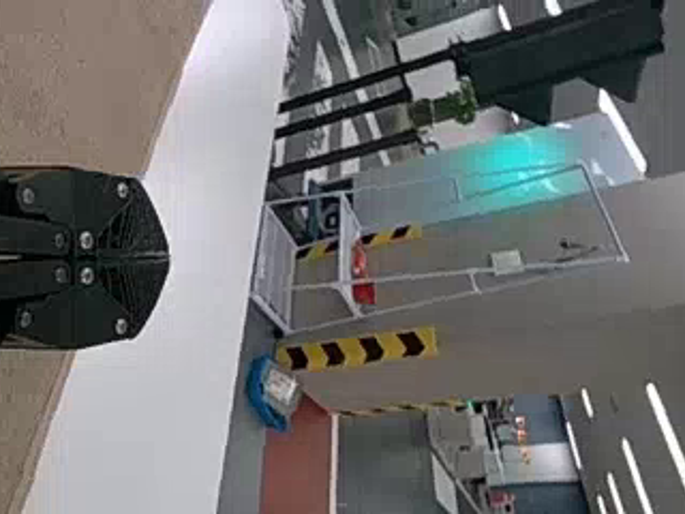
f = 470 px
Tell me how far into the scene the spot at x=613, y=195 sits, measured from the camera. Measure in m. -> 2.18 m
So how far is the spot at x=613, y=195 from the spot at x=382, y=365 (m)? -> 1.33 m
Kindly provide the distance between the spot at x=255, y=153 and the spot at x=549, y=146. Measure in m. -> 2.39 m
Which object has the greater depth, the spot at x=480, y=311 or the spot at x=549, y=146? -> The spot at x=549, y=146
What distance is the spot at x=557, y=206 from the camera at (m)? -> 2.27 m
